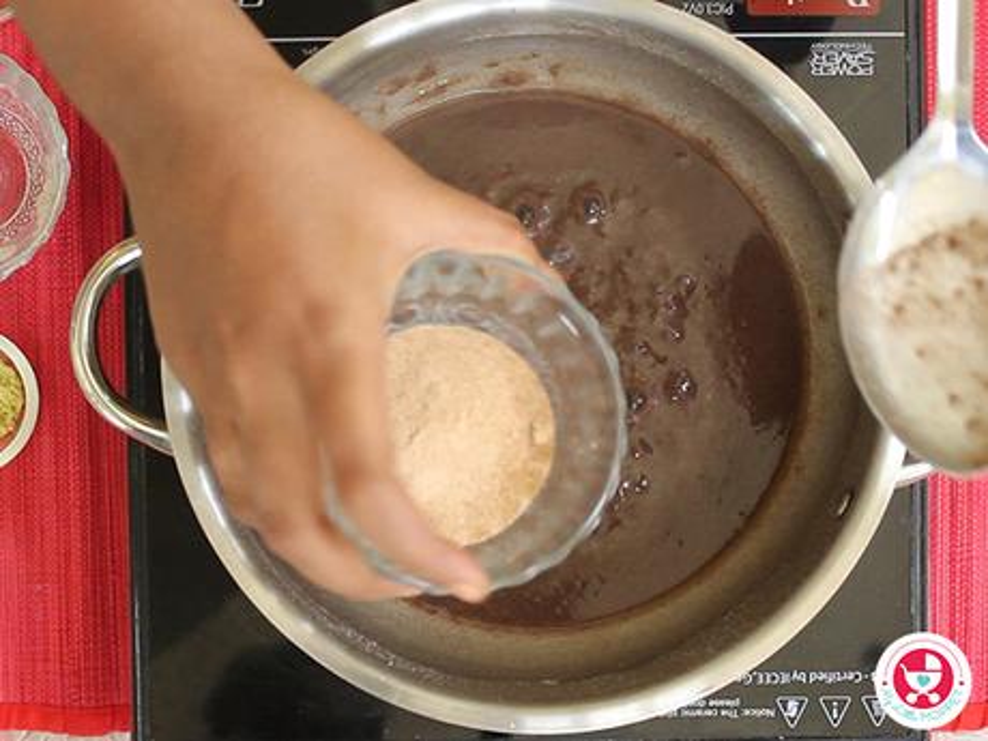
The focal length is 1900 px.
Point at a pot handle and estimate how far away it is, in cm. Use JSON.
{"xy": [91, 353], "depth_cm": 56.3}
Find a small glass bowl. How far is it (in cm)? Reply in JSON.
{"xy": [565, 385], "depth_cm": 57.0}
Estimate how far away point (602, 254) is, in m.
0.590
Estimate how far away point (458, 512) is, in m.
0.543
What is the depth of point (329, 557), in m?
0.480
